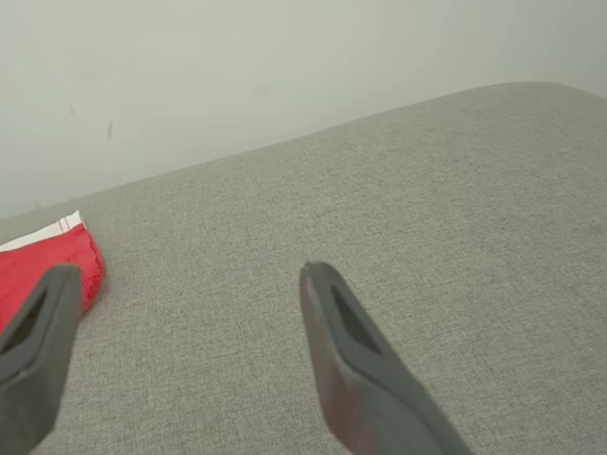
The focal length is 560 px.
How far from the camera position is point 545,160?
403 millimetres

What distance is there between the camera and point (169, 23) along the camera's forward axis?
0.557 meters

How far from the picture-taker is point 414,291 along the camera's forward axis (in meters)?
0.307

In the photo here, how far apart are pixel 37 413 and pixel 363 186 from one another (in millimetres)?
335

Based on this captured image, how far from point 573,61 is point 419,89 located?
0.186 meters

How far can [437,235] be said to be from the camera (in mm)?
344

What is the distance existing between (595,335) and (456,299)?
0.200 feet

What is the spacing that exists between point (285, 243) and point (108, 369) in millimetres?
132

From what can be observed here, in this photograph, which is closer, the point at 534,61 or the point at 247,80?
the point at 247,80

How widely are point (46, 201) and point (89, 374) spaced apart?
409 mm

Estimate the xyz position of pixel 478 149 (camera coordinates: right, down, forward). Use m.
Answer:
(0.124, -0.057, 0.426)

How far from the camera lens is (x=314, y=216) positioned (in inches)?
14.66

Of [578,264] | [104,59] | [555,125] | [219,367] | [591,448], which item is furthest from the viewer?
[104,59]

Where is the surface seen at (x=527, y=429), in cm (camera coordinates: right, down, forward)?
(9.0, 8.2, 24.3)

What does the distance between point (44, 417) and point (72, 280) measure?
0.025 m

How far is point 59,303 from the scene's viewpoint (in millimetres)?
88

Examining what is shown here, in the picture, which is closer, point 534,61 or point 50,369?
point 50,369

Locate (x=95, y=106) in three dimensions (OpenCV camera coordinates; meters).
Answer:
(-0.229, -0.134, 0.580)

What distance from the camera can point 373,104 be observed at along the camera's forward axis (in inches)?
26.05

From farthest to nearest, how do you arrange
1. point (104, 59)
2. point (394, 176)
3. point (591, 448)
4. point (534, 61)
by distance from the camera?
point (534, 61), point (104, 59), point (394, 176), point (591, 448)

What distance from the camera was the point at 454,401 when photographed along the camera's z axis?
0.836 feet

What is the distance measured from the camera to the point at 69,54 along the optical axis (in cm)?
54.6

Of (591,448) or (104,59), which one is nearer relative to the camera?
(591,448)
